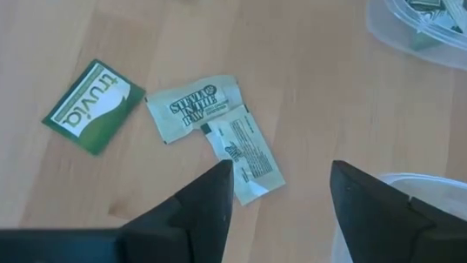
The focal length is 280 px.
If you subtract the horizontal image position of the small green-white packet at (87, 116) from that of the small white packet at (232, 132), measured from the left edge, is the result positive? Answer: yes
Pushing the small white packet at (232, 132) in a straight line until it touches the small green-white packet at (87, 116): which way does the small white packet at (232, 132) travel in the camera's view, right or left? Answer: left
